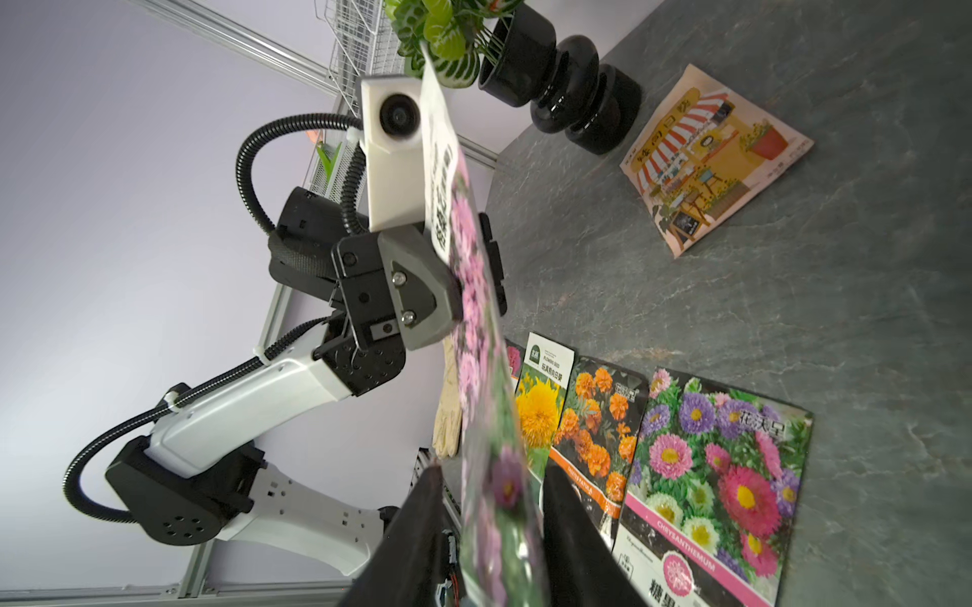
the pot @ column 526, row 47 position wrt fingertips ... right: 3.7 cm, up: 14.6 cm, forward: 36.1 cm
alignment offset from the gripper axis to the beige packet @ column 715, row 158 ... right: 19.6 cm, up: 5.6 cm
